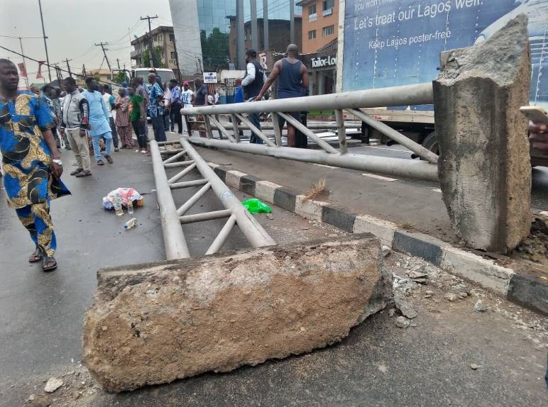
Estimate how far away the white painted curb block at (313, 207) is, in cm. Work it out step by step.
Endpoints: (295, 203), (322, 212)
Real size ≈ 31.8 cm
Apparent size = √((322 - 295)² + (212 - 203)²) = 28 px
Focal length ≈ 370 px
Depth = focal length × real size / apparent size = 370 × 31.8 / 28 = 420.2 cm
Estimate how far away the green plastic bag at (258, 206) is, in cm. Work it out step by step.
Endpoints: (241, 201), (272, 212)
Real size ≈ 39.1 cm
Apparent size = √((272 - 241)² + (212 - 201)²) = 33 px
Depth = focal length × real size / apparent size = 370 × 39.1 / 33 = 438.4 cm
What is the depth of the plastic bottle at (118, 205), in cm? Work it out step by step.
Endpoints: (116, 193), (119, 215)
Real size ≈ 31.2 cm
Apparent size = √((119 - 116)² + (215 - 193)²) = 22 px
Depth = focal length × real size / apparent size = 370 × 31.2 / 22 = 524.7 cm
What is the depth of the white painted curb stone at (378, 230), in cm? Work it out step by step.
Endpoints: (354, 221), (393, 235)
Real size ≈ 36.9 cm
Apparent size = √((393 - 354)² + (235 - 221)²) = 41 px
Depth = focal length × real size / apparent size = 370 × 36.9 / 41 = 333.0 cm
